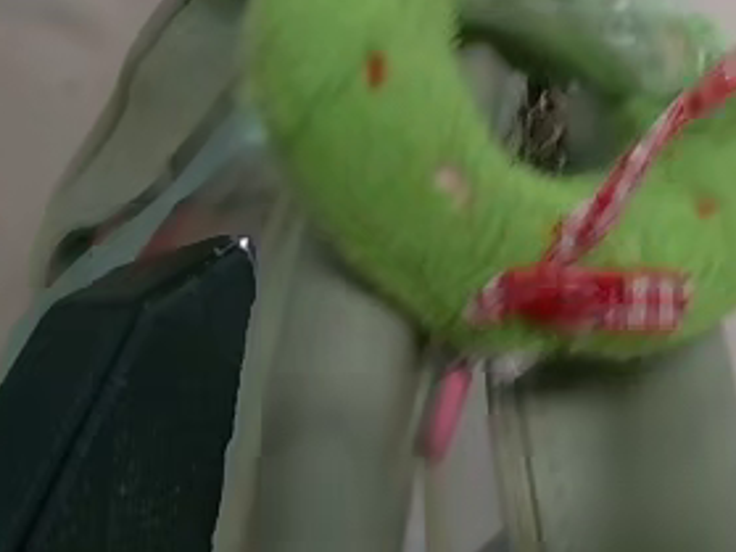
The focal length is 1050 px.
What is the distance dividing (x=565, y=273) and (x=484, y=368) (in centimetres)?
1.8

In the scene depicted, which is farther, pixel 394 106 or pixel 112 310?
pixel 394 106

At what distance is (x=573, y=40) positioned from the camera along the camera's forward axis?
0.130m

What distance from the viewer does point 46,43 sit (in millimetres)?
298

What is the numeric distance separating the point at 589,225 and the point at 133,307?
0.058 m

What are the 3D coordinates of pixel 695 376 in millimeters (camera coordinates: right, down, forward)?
(42, 13, 132)

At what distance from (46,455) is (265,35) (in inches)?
2.44

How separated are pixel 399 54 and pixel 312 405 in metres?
0.042

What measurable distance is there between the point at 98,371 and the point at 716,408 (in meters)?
0.085

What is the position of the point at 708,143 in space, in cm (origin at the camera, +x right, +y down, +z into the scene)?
(4.4, -1.7, 12.9)

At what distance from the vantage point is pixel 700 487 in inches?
5.02

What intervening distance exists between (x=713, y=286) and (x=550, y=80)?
34 millimetres

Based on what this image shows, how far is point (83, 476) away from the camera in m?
0.069

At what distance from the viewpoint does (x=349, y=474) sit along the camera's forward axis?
0.123 m

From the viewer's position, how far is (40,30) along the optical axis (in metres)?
0.298

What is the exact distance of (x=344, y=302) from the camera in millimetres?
125

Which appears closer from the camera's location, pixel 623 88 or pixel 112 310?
pixel 112 310

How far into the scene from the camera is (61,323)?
0.081m

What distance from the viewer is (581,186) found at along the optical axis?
0.410ft

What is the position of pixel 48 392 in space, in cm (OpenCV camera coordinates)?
(-2.1, 0.8, 7.4)

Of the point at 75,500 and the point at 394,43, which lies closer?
the point at 75,500
